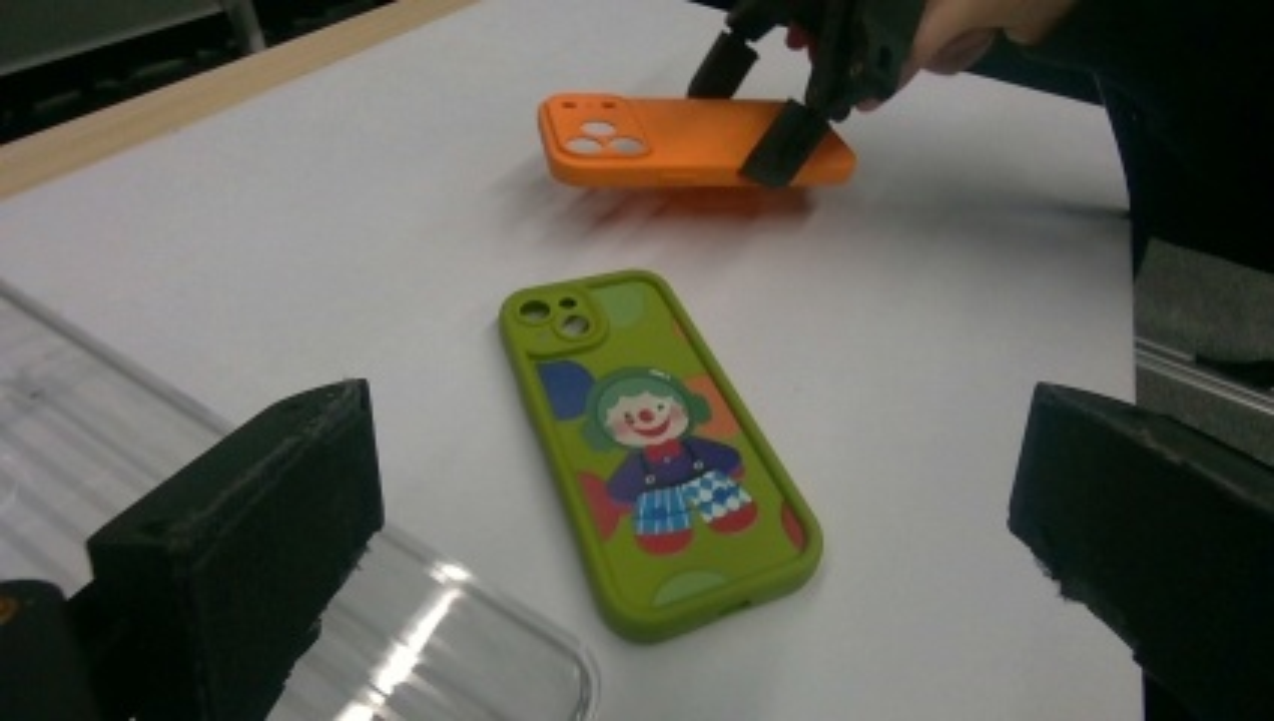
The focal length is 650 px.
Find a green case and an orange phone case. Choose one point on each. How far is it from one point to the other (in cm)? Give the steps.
Green case: at (686, 512), depth ≈ 21.3 cm
Orange phone case: at (620, 142), depth ≈ 30.3 cm
Offset across the image ≈ 15.3 cm
Depth offset = 30.3 − 21.3 = 9.0 cm
Distance = √(offset across the image² + depth offset²) = √(15.3² + 9.0²) = 17.8 cm
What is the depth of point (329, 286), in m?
0.287
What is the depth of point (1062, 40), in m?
0.315
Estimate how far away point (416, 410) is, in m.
0.245
